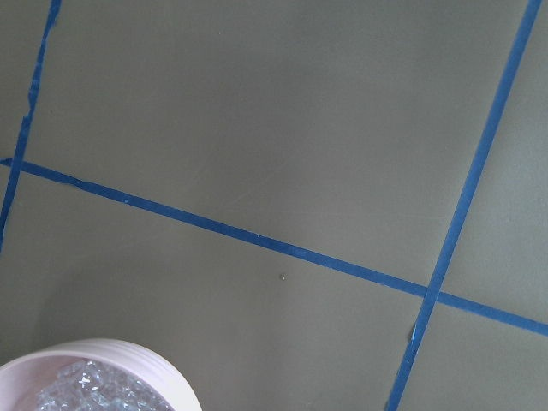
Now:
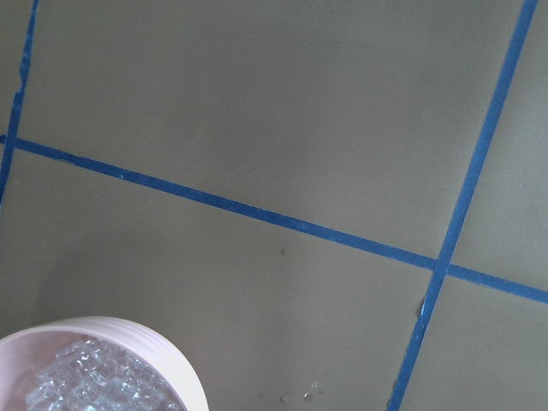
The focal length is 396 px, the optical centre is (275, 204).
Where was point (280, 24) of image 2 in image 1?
[283, 61]
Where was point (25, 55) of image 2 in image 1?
[34, 81]
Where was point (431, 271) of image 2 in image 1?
[421, 298]
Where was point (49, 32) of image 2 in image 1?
[58, 60]
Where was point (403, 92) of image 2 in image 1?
[398, 129]
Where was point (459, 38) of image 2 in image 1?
[451, 79]
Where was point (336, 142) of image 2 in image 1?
[333, 174]
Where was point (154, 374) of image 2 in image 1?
[155, 395]
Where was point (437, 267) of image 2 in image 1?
[427, 294]
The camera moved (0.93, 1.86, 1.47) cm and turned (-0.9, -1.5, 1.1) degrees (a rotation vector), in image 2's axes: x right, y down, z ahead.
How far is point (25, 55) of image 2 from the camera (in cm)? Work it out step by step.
Same point in image 1: (34, 81)
Lens distortion: small
With the camera's turn undone = (34, 81) rotated by (0.9, 1.5, -1.1) degrees = (45, 81)
Disparity in y = 81 - 55 = 26 px
Pixels from centre = 81 - 204 = -123 px
Depth = (focal length * move down - pixels from centre * move ahead) / disparity = (396 * 1.86 - (-123) * 1.47) / 26 = (736.56 - (-180.81)) / 26 = 917.37 / 26 = 35.3 cm
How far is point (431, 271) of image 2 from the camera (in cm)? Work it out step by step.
Same point in image 1: (421, 298)
Lens distortion: small
With the camera's turn undone = (421, 298) rotated by (0.9, 1.5, -1.1) degrees = (434, 289)
Disparity in y = 289 - 271 = 18 px
Pixels from centre = 289 - 204 = 85 px
Depth = (focal length * move down - pixels from centre * move ahead) / disparity = (396 * 1.86 - 85 * 1.47) / 18 = (736.56 - 124.95) / 18 = 611.61 / 18 = 34.0 cm
